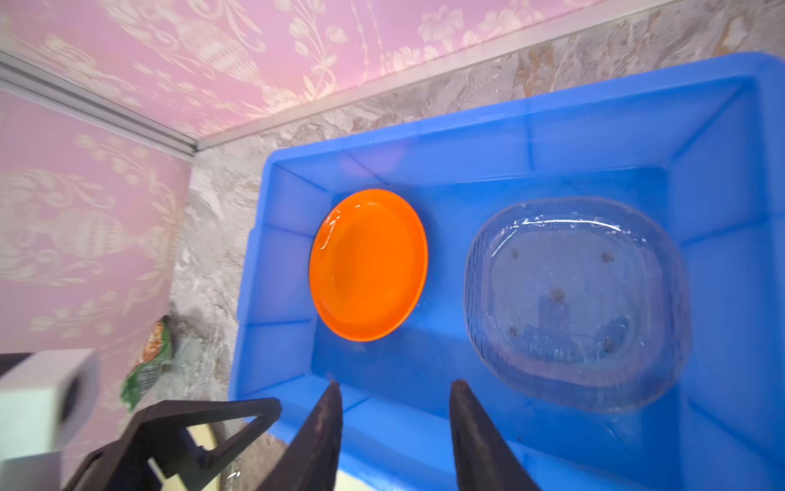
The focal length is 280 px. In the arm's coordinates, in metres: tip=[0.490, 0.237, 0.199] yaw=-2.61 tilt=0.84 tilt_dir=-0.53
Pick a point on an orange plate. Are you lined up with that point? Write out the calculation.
Orange plate: at (369, 253)
Where the gripper would land if lowered straight down: (482, 346)
Offset right in the picture ≈ -0.115 m
Offset up in the picture ≈ 0.086 m
Picture right, in the arm's axes = (cos(yaw), sin(yaw)) = (cos(-2.61), sin(-2.61)) = (-0.862, -0.507)
Picture up, in the arm's axes = (-sin(yaw), cos(yaw)) = (0.507, -0.862)
Move = offset right × picture right + offset up × picture up = -0.115 × (-0.862, -0.507) + 0.086 × (0.507, -0.862) = (0.143, -0.016) m
Target = tip + move = (0.490, 0.237) + (0.143, -0.016) = (0.633, 0.221) m
Distance to move = √(0.143² + (-0.016)²) = 0.144 m
Lined up (within 0.02 m)? 0.144 ≥ 0.02, so no
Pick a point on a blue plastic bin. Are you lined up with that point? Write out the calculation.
Blue plastic bin: at (669, 142)
Where the gripper would land if lowered straight down: (482, 346)
Offset right in the picture ≈ 0.132 m
Offset up in the picture ≈ 0.126 m
Picture right, in the arm's axes = (cos(yaw), sin(yaw)) = (cos(-2.61), sin(-2.61)) = (-0.862, -0.507)
Picture up, in the arm's axes = (-sin(yaw), cos(yaw)) = (0.507, -0.862)
Move = offset right × picture right + offset up × picture up = 0.132 × (-0.862, -0.507) + 0.126 × (0.507, -0.862) = (-0.050, -0.176) m
Target = tip + move = (0.490, 0.237) + (-0.050, -0.176) = (0.440, 0.061) m
Distance to move = √((-0.050)² + (-0.176)²) = 0.183 m
Lined up (within 0.02 m)? 0.183 ≥ 0.02, so no
